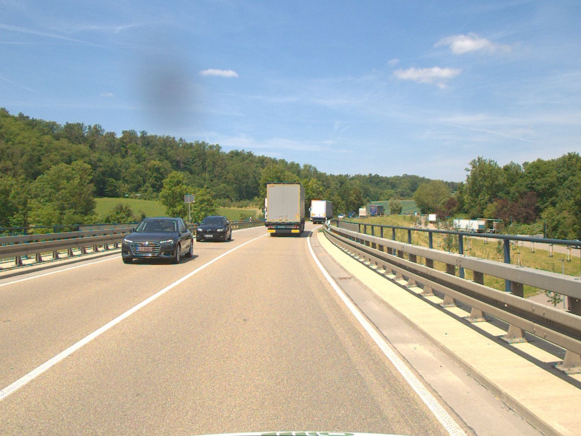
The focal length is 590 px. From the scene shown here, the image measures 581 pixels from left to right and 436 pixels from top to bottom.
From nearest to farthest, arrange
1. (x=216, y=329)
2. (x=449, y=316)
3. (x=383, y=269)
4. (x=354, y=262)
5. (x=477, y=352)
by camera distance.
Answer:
(x=477, y=352) < (x=216, y=329) < (x=449, y=316) < (x=383, y=269) < (x=354, y=262)

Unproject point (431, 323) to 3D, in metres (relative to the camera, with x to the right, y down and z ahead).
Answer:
(1.94, 1.38, 8.13)

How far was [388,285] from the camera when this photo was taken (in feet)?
41.1

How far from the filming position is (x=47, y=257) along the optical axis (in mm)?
20057

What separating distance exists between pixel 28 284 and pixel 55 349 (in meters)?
7.15

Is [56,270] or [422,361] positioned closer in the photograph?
[422,361]

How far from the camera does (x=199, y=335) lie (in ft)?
25.2

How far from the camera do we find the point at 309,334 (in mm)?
7808

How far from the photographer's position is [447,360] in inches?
254

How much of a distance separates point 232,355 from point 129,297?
514 centimetres

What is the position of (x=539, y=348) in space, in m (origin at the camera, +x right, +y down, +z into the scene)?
(2.70, 1.35, 6.43)

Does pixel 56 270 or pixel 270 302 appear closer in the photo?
pixel 270 302

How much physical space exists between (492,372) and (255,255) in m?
18.4

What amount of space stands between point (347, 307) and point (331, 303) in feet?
1.56

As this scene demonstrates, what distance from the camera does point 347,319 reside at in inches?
358

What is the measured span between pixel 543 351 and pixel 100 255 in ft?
59.5

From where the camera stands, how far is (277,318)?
907 centimetres

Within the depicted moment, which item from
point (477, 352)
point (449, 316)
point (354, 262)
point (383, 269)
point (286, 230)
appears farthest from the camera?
point (286, 230)

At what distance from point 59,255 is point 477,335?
1577 centimetres

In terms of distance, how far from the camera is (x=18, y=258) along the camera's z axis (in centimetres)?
1662

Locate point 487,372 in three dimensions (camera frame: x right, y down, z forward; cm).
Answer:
(189, 141, 569)

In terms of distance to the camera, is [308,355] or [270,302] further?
[270,302]

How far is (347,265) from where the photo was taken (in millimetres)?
18127
